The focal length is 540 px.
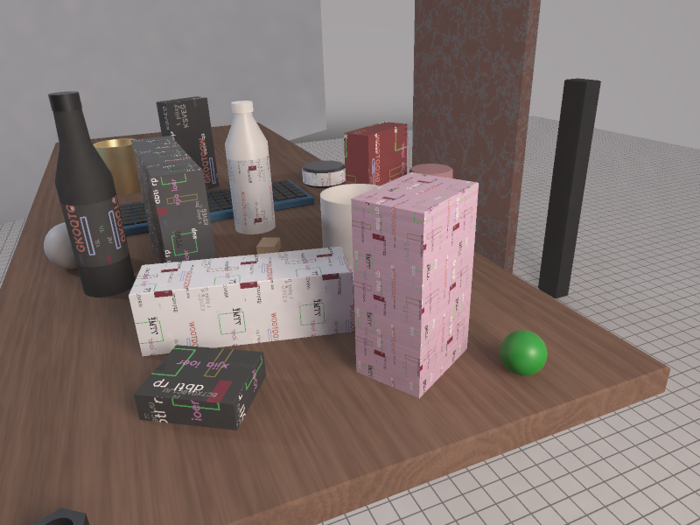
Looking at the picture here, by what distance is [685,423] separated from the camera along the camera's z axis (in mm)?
1557

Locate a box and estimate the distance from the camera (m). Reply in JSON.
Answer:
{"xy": [412, 278], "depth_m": 0.411}

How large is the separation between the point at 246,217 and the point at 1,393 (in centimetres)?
40.7

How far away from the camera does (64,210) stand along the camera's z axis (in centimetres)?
60.2

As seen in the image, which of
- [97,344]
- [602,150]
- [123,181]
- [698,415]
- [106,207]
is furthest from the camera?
[602,150]

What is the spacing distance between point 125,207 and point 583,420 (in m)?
0.760

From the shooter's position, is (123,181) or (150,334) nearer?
(150,334)

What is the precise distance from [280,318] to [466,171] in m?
1.731

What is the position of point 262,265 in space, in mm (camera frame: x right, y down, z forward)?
(-88, 3, 544)

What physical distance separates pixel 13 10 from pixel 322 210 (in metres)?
3.484

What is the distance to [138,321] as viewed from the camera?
1.661 ft

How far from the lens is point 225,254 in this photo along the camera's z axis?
749mm

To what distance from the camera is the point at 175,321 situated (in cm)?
51.3

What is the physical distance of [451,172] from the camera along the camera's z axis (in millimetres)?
712

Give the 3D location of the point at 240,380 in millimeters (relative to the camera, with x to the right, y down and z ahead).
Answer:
(-90, 96, 439)

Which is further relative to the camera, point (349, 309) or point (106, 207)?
point (106, 207)

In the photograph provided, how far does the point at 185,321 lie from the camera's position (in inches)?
20.25

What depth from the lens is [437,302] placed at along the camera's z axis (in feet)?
1.429
